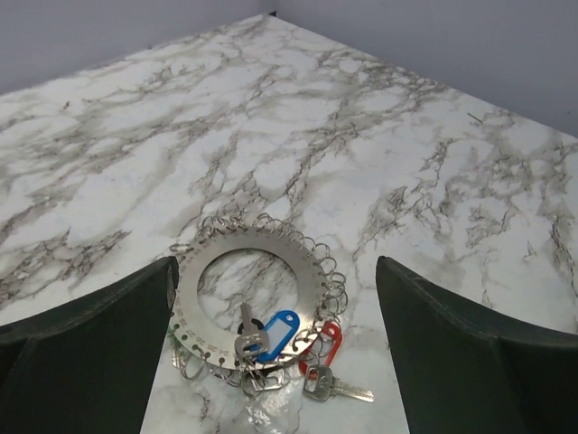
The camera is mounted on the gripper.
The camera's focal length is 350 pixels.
1. Which of these is closer to the viewer: the surface at (146, 119) or the surface at (526, 111)?
the surface at (146, 119)
2. Checking: how far is the surface at (445, 117) from my camera right now? A rough figure will do. Say it as you would aloud.
twenty-one inches
3. How much greater is the camera distance to the surface at (321, 87) than to the surface at (491, 407)? A rough figure will do. Say it as you would aloud.
twenty inches
4. distance from camera to the surface at (524, 305)? A rough figure will do. Say it as you would aloud.
thirteen inches
5. Estimate depth: the surface at (59, 199). A rough figure will do. Say it as you would aloud.
fourteen inches
6. So how far is the surface at (146, 119) from the surface at (445, 117)? A rough figure will do. Say it as you would aloud.
seventeen inches
7. Say how far the surface at (491, 407) is from the surface at (321, 87). A rough figure will do. Say it as you would aloud.
twenty-two inches
